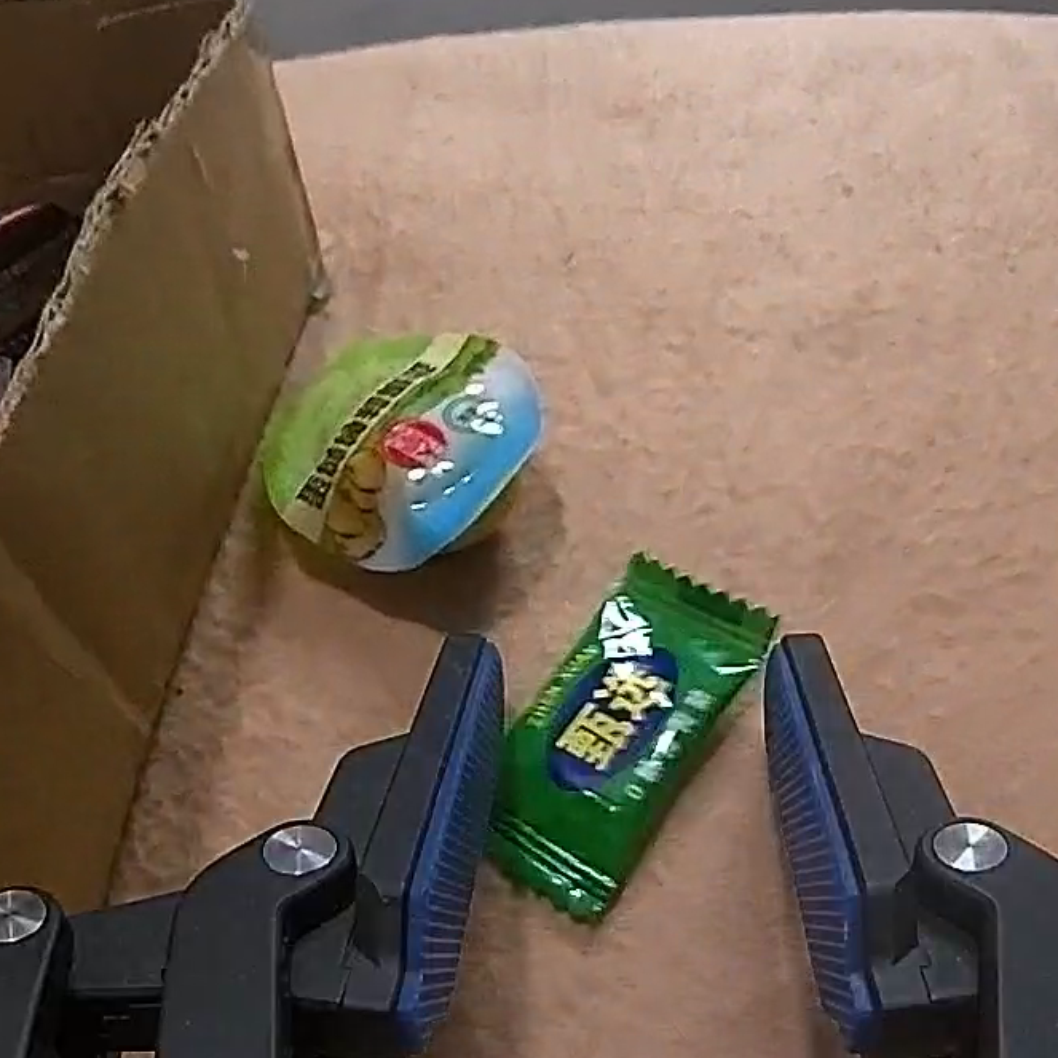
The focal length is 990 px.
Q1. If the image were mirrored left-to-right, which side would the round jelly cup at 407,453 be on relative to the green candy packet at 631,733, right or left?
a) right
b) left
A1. a

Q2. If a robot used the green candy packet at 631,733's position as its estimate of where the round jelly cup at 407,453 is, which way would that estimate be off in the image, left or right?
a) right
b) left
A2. a

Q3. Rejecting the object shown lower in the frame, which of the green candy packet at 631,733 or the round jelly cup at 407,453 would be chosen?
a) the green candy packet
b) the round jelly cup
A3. b

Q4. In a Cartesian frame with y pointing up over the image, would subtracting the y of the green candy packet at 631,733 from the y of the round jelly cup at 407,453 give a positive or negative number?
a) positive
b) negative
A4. a

